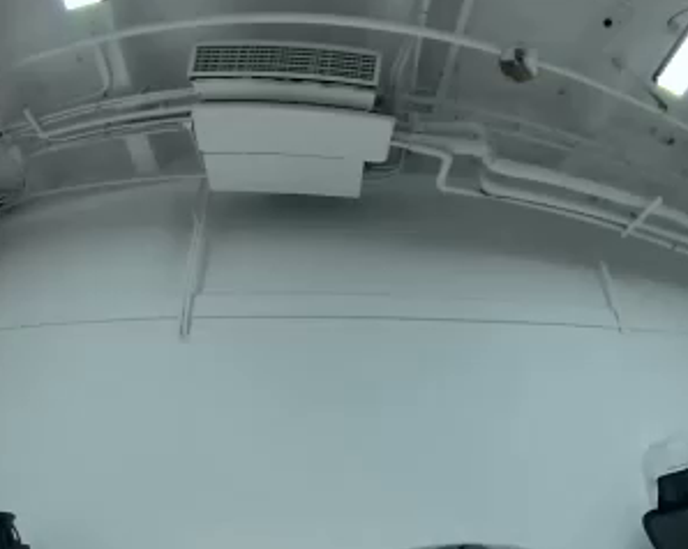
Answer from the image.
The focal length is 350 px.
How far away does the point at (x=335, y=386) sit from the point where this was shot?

1.5 metres

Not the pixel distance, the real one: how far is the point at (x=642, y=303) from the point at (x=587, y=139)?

1.2 metres

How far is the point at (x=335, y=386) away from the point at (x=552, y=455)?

1.1 metres

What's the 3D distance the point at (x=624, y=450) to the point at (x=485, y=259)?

1.4 metres

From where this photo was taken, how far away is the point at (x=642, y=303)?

1.9 metres

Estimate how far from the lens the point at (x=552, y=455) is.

1.3 metres

